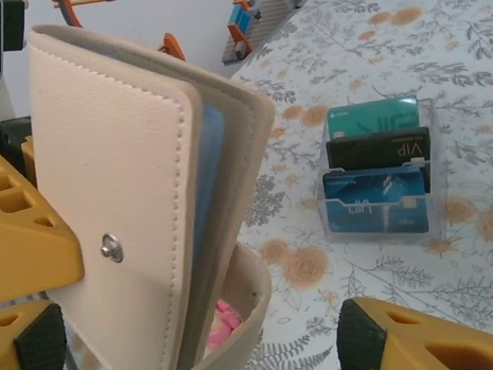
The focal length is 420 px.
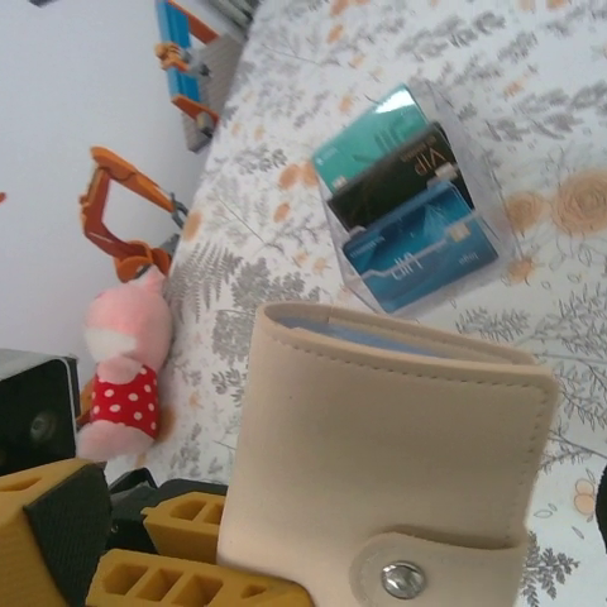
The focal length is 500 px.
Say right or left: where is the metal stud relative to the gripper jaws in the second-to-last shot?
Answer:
left
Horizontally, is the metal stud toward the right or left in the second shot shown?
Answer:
right
